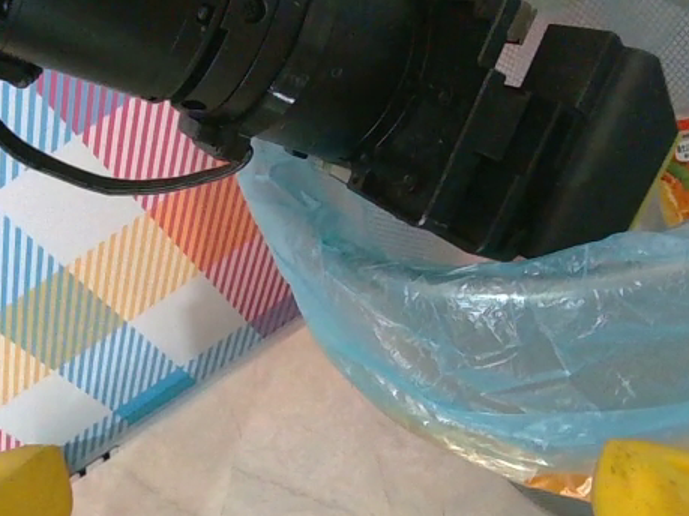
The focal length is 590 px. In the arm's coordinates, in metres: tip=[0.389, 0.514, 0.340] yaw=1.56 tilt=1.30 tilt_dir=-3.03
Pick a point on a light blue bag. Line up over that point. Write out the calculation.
Light blue bag: at (668, 338)
Going straight down, the gripper lands: below the image
Gap right in the image: about 0.066 m
Gap up in the image: about 0.043 m
Image right, in the arm's axes = (cos(yaw), sin(yaw)) = (cos(1.56), sin(1.56)) = (0.011, 1.000)
Image up, in the arm's axes = (-sin(yaw), cos(yaw)) = (-1.000, 0.011)
Move = gap right * image right + gap up * image up = 0.066 * (0.011, 1.000) + 0.043 * (-1.000, 0.011) = (-0.042, 0.066) m
New position = tip + move = (0.389, 0.514) + (-0.042, 0.066) = (0.347, 0.580) m
Distance to move = sqrt((-0.042)^2 + 0.066^2) = 0.078 m
Lined up to begin with (within 0.02 m)? 0.078 >= 0.02, so no
